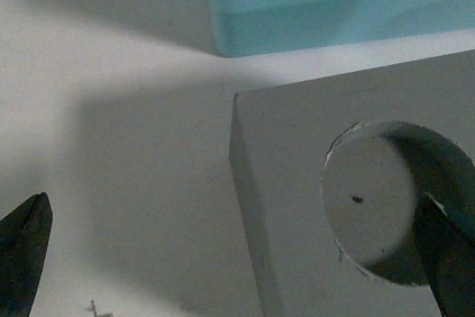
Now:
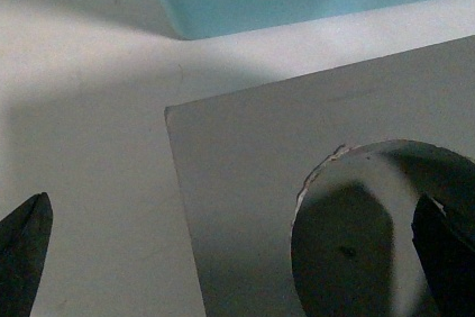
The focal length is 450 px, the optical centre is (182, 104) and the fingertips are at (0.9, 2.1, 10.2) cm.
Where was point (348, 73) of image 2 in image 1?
[360, 76]
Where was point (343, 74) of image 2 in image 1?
[356, 77]
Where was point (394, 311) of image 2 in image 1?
[389, 241]
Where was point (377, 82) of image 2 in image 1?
[380, 83]
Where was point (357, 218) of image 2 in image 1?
[364, 176]
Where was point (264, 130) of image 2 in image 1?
[303, 111]
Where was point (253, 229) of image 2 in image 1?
[297, 175]
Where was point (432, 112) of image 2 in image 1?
[417, 103]
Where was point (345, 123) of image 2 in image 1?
[358, 108]
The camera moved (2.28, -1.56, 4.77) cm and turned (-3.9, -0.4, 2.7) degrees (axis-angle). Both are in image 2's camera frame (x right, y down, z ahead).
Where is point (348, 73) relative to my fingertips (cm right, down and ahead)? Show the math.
In image 1: (360, 76)
Lens distortion: small
Without the rotation = (360, 76) rotated by (3.9, 0.4, -2.7) degrees = (363, 36)
Parallax in y = 36 − 73 = -37 px
Pixels from centre = 36 − 104 = -68 px
Depth = (focal length × move down − pixels from centre × move ahead) ÷ parallax = (450 × (-1.56) − (-68) × 4.77) ÷ (-37) = (-702 − (-324.36)) ÷ (-37) = -377.64 ÷ (-37) = 10.2 cm
Right of the camera = (x − centre x) × depth ÷ focal length = (348 − 182) × 10.2 ÷ 450 = 3.8 cm
Down from the camera = (y − centre y) × depth ÷ focal length = (73 − 104) × 10.2 ÷ 450 = -0.7 cm
Offset = (right, down, depth) − fingertips = (3.8, -0.7, 10.2) − (0.9, 2.1, 10.2) = (2.9, -2.8, 0.0) cm
Between the fingers? no
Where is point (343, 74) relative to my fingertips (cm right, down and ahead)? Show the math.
In image 1: (356, 77)
Lens distortion: small
Without the rotation = (356, 77) rotated by (3.9, 0.4, -2.7) degrees = (359, 38)
Parallax in y = 38 − 74 = -36 px
Pixels from centre = 38 − 104 = -66 px
Depth = (focal length × move down − pixels from centre × move ahead) ÷ parallax = (450 × (-1.56) − (-66) × 4.77) ÷ (-36) = (-702 − (-314.82)) ÷ (-36) = -387.18 ÷ (-36) = 10.8 cm
Right of the camera = (x − centre x) × depth ÷ focal length = (343 − 182) × 10.8 ÷ 450 = 3.9 cm
Down from the camera = (y − centre y) × depth ÷ focal length = (74 − 104) × 10.8 ÷ 450 = -0.7 cm
Offset = (right, down, depth) − fingertips = (3.9, -0.7, 10.8) − (0.9, 2.1, 10.2) = (3.0, -2.8, 0.6) cm
Between the fingers? no
